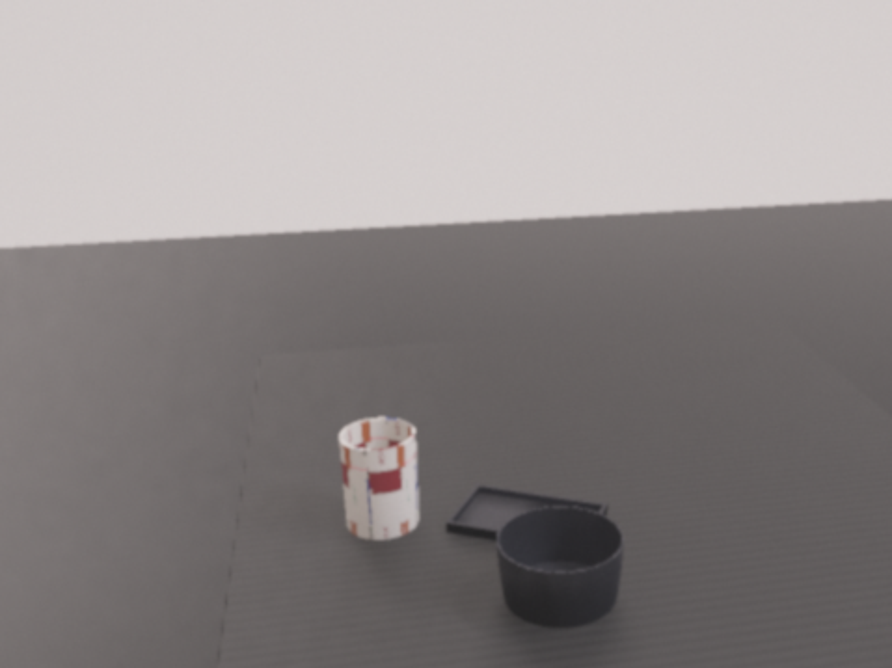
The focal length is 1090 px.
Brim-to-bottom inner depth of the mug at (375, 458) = 10 cm
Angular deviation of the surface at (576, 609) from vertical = 7°
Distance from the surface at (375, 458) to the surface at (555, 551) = 21 cm
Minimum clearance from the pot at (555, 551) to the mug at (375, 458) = 14 cm
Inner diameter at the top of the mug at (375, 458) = 7 cm
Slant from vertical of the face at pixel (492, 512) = 90°
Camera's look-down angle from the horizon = 20°
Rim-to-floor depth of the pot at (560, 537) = 6 cm
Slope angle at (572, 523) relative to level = 87°
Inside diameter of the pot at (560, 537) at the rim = 12 cm
